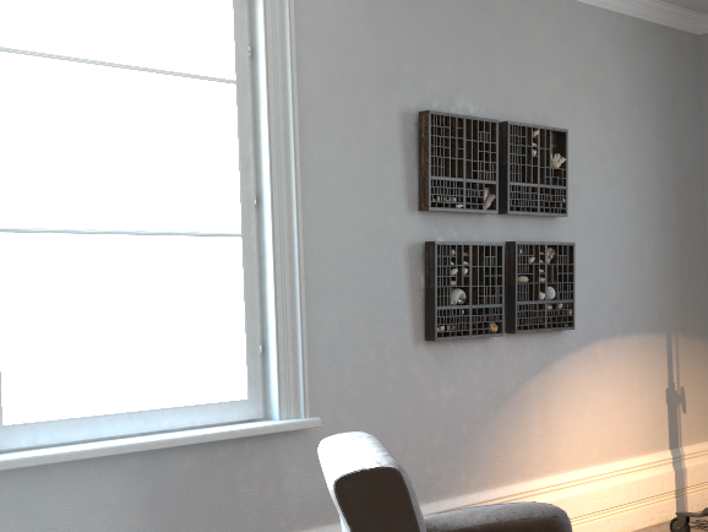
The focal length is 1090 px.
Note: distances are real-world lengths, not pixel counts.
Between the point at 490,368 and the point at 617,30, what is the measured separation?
80.4 inches

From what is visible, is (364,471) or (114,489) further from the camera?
(114,489)

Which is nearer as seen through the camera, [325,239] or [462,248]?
[325,239]

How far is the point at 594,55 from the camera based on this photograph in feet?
18.4

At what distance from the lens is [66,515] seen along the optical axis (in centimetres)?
332

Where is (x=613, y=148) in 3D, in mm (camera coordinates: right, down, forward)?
(1317, -595, 5678)

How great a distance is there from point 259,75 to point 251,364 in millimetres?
1067

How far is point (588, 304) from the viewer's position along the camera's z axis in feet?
17.9

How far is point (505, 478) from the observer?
4.90 m

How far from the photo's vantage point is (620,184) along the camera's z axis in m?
5.71

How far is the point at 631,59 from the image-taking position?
5.85m

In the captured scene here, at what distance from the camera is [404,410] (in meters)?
4.46

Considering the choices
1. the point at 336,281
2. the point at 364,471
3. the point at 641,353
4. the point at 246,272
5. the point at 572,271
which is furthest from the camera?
the point at 641,353

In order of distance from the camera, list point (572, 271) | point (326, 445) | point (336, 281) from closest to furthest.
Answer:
1. point (326, 445)
2. point (336, 281)
3. point (572, 271)

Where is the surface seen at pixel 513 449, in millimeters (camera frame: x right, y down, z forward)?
(720, 830, 4958)

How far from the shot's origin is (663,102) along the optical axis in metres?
6.06

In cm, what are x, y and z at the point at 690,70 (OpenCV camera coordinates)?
(188, -109, 629)

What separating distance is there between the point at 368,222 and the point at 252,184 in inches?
22.8

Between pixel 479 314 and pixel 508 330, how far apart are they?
243mm

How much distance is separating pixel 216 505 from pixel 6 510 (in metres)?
0.80

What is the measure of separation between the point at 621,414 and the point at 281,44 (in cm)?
275

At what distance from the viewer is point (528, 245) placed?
499cm

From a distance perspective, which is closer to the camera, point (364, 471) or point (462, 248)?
point (364, 471)
